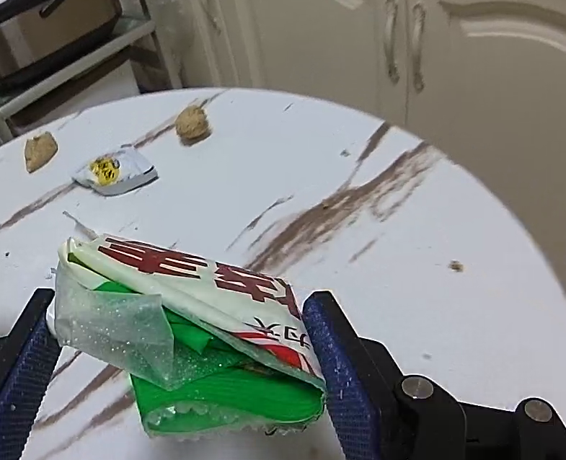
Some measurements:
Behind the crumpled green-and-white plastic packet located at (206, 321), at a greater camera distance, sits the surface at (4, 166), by 24.9 centimeters.
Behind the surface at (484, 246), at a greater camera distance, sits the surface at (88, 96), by 59.7 centimeters.
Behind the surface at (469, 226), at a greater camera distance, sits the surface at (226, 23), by 57.0 centimeters.
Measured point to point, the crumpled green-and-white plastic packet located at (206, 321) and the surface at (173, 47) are 96.6 centimeters apart.
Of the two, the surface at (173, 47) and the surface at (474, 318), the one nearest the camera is the surface at (474, 318).
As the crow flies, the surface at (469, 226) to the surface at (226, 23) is 72.9 centimeters.
